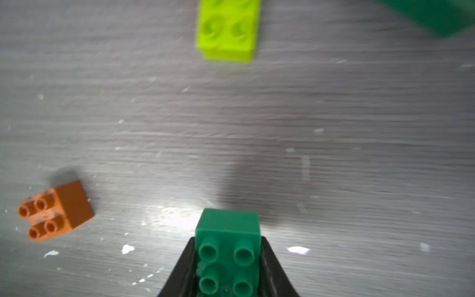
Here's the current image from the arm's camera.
my fingertips and the dark green lego brick at column 227, row 223: how far apart, in cm? Number only. -> 2.4
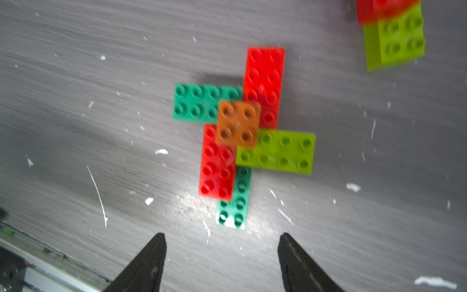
my fingertips and the lego pinwheel: how far apart, in cm? Number only. -> 7.4
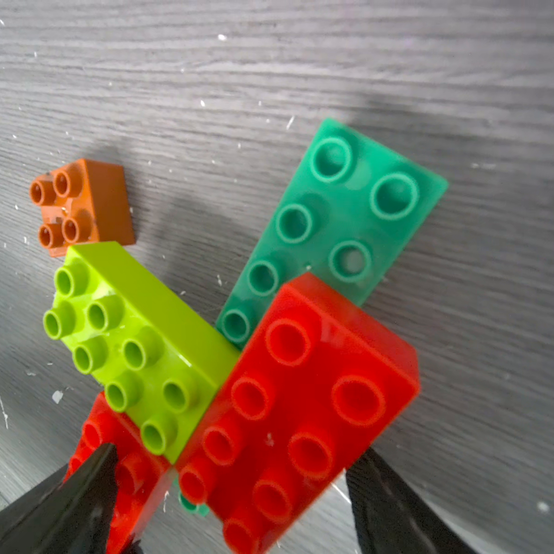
my fingertips and the green brick at column 340, row 225: how far apart, in cm? Number only. -> 7.0
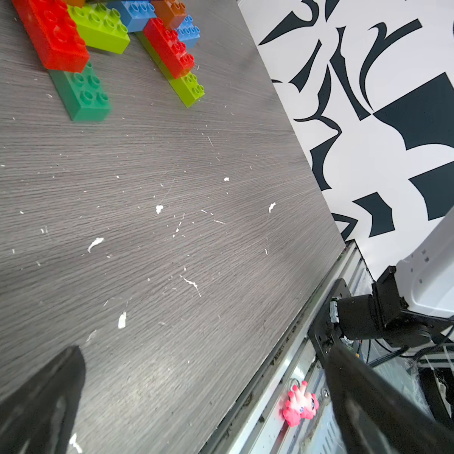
my fingertips and the pink toy at column 298, row 404: how far apart, in cm? Number only. -> 26.6
